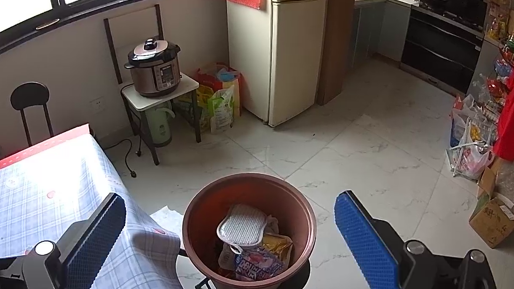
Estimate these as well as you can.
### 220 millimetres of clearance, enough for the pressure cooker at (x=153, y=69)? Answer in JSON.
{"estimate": false}

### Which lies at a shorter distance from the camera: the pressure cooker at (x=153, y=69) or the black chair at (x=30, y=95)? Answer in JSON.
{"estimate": "black chair"}

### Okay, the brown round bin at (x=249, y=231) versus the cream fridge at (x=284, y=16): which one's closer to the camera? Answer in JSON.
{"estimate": "brown round bin"}

